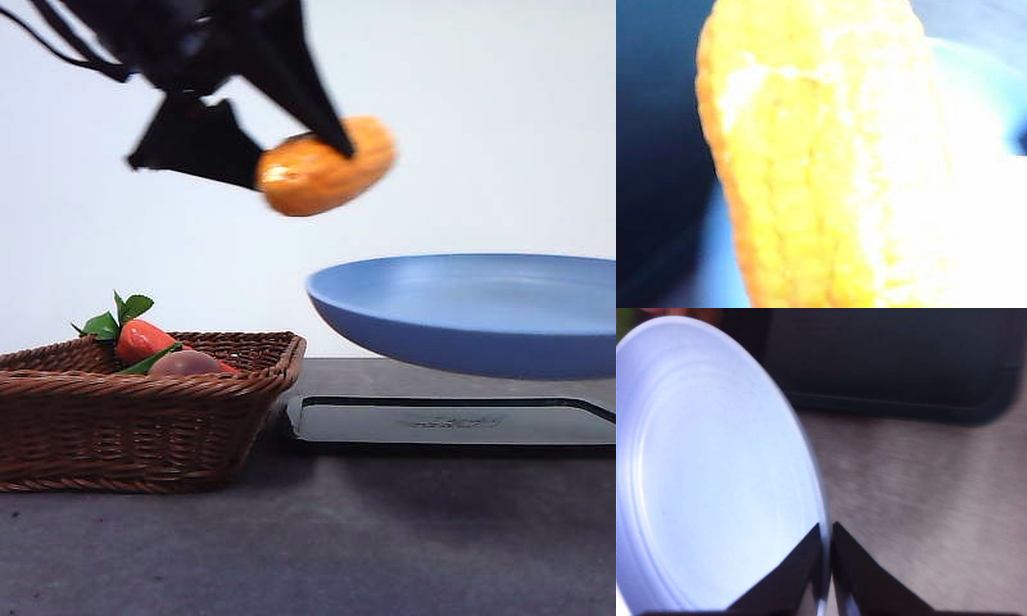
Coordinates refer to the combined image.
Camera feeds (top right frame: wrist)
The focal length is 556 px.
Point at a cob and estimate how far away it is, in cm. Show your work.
Position in the image: (833, 223)
Opposite edges: (739, 261), (953, 212)
Size in the image = sqrt((953 - 739)^2 + (261 - 212)^2) = 220 px
True size: about 3.7 cm
Distance from the camera = focal length * true size / size in the image = 556 * 3.7 / 220 = 9.4 cm
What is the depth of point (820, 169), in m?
0.084
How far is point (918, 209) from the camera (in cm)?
9.1
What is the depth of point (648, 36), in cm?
31.6
